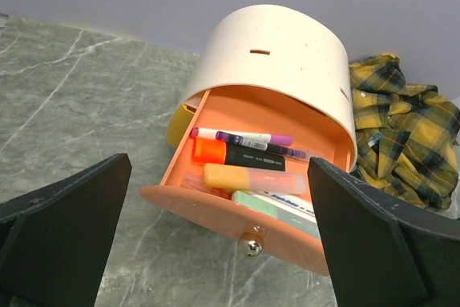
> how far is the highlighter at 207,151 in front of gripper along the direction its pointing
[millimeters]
~99 mm
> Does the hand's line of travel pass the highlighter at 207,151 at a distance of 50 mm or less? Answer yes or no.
no
